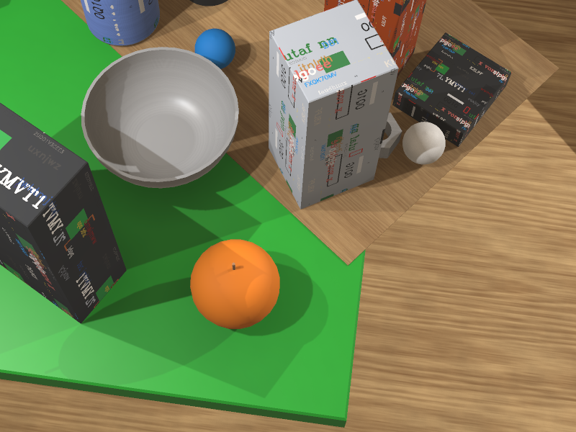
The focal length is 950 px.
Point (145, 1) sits 36 inches from the camera.
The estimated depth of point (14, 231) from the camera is 27 inches.
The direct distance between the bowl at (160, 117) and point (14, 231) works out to 10 inches.
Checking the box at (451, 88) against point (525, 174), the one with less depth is the box at (451, 88).
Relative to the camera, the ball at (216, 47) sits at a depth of 36 inches.
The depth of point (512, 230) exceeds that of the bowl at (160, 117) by 32 inches.
